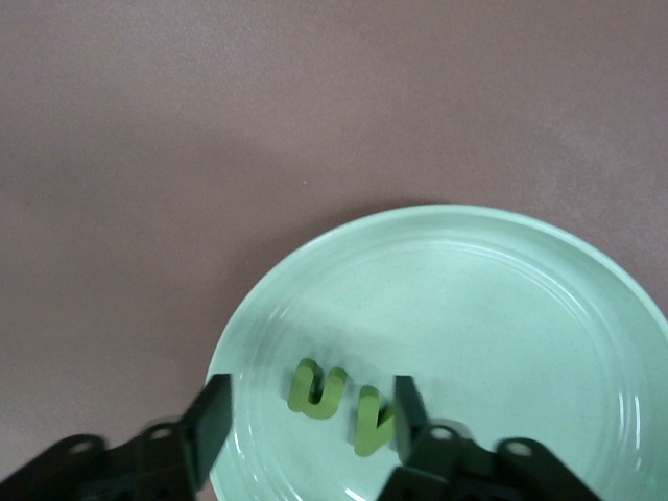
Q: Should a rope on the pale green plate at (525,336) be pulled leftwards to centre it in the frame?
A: yes
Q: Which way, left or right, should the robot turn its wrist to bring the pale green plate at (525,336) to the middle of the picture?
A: right
